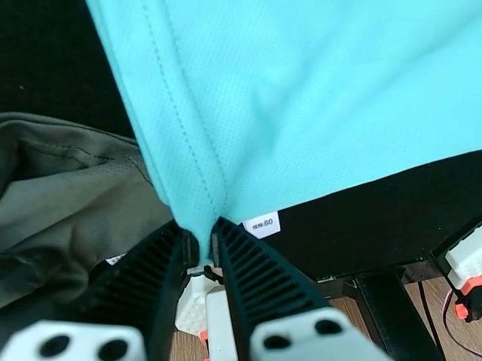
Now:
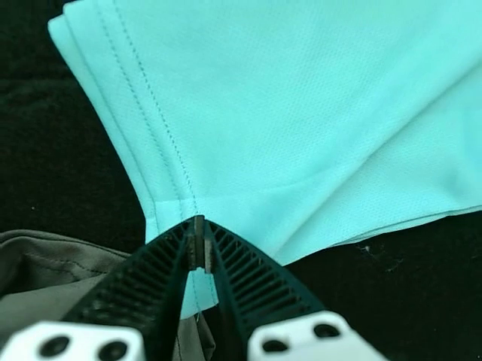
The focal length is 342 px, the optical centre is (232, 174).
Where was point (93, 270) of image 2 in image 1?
[99, 156]
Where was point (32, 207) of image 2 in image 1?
[20, 87]
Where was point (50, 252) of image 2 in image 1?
[49, 137]
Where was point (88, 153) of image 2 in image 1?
[81, 21]
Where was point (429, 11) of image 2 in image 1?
out of view
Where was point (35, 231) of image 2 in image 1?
[28, 114]
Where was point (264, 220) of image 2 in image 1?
[286, 108]
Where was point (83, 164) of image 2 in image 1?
[77, 35]
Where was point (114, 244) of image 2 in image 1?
[120, 129]
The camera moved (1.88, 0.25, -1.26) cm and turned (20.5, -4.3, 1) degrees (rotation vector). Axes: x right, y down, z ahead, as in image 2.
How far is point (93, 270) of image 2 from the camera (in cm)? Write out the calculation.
In image 1: (99, 156)
Lens distortion: small
Corrected for the turn = (99, 156) rotated by (-20.5, 4.3, -1) degrees = (123, 283)
Shift in x = 123 - 93 = 30 px
Pixels from centre = 123 - 232 = -109 px
Depth = (focal length * move right - pixels from centre * move ahead) / shift = (342 * 1.88 - (-109) * (-1.26)) / 30 = (642.96 - 137.34) / 30 = 505.62 / 30 = 16.9 cm
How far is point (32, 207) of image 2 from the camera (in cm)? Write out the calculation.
In image 1: (20, 87)
Lens distortion: small
Corrected for the turn = (20, 87) rotated by (-20.5, 4.3, -1) degrees = (58, 216)
Shift in x = 58 - 32 = 26 px
Pixels from centre = 58 - 232 = -174 px
Depth = (focal length * move right - pixels from centre * move ahead) / shift = (342 * 1.88 - (-174) * (-1.26)) / 26 = (642.96 - 219.24) / 26 = 423.72 / 26 = 16.3 cm
